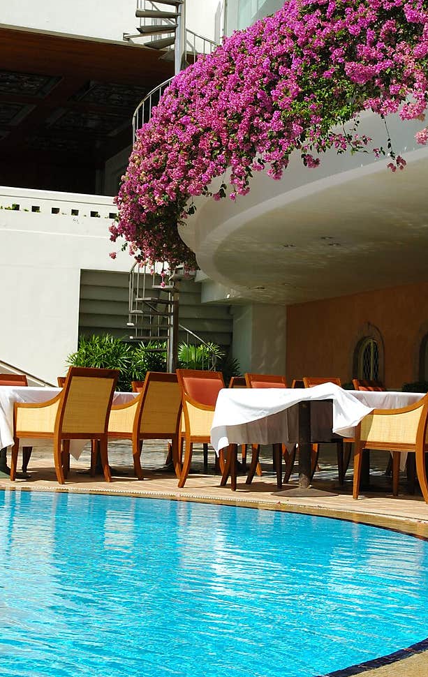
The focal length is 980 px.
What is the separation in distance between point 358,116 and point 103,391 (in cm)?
321

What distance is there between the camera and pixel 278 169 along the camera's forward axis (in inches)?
338

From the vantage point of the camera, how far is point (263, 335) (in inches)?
774

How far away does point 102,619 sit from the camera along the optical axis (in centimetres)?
335

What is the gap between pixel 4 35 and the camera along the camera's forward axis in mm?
18672

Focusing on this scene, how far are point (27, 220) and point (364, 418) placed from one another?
1139 centimetres

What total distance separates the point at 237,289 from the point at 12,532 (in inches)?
480

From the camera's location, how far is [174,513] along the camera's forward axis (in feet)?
21.8

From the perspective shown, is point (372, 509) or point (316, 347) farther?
point (316, 347)

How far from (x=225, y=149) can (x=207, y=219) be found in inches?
104

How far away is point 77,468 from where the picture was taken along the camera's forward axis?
1049 centimetres

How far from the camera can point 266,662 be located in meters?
2.80

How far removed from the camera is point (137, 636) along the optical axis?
3.10 meters

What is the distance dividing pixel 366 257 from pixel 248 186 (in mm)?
3937

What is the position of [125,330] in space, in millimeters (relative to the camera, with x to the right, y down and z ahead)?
(-1716, -156, 19003)

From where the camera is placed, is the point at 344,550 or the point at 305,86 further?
the point at 305,86

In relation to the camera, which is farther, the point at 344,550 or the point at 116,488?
the point at 116,488

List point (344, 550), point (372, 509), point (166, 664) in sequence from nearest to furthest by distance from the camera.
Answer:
point (166, 664), point (344, 550), point (372, 509)

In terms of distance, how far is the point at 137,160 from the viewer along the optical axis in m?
11.2

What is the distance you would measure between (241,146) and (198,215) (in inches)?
130

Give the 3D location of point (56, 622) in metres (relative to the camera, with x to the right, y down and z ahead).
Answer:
(-0.53, 0.95, 3.29)

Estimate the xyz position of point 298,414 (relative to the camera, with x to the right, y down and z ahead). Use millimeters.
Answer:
(733, 664, 8467)

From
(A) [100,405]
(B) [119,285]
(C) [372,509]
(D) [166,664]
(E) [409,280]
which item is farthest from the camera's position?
(B) [119,285]
